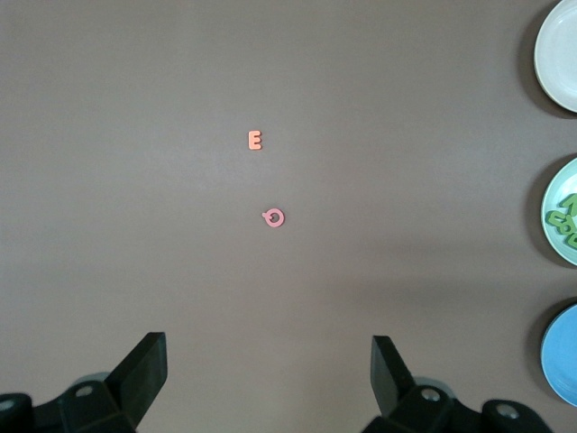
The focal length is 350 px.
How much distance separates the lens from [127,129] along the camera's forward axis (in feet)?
2.07

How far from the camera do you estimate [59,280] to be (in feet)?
2.18

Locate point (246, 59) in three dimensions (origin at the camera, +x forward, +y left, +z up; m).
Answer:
(0.607, 0.078, 0.281)

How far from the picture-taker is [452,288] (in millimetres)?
613

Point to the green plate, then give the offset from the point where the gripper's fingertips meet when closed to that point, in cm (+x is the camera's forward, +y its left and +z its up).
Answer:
(558,184), offset (41.3, -45.6, 12.2)

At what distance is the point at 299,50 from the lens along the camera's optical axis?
1.966 feet

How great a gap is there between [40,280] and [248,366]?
434 millimetres

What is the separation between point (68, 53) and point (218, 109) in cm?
29.5

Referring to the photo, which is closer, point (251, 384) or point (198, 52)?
point (198, 52)

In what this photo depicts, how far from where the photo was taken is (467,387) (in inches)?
24.62

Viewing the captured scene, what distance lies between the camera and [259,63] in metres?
0.61

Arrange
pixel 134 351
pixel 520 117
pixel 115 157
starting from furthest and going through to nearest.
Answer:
pixel 115 157, pixel 520 117, pixel 134 351

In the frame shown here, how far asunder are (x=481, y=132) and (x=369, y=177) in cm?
20.3

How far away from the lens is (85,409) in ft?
0.33

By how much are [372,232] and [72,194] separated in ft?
1.83

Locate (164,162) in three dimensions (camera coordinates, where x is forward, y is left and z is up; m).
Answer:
(0.632, 0.230, 0.104)

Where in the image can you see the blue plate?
(565, 371)

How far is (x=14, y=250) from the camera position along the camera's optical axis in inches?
26.25

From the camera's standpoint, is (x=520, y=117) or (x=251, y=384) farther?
(x=251, y=384)
